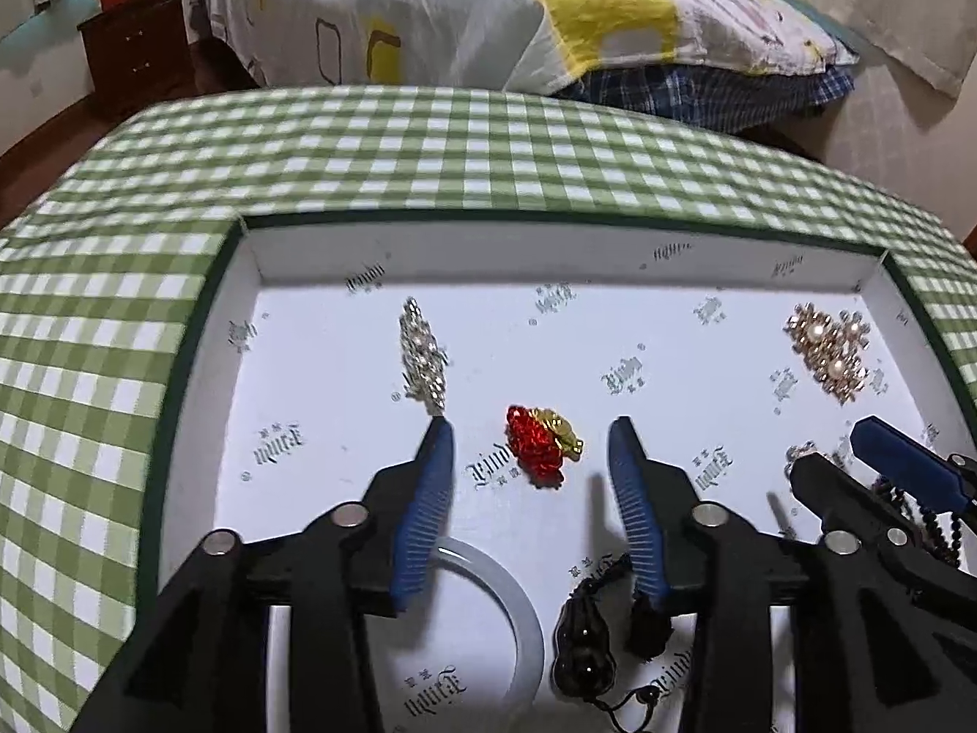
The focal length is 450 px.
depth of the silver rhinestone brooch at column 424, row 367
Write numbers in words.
Fifteen centimetres.

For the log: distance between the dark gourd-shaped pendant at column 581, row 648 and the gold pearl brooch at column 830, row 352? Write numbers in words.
Seventeen centimetres.

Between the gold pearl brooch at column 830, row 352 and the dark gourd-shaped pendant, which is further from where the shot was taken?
The gold pearl brooch.

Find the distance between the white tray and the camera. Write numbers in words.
Seventeen centimetres.

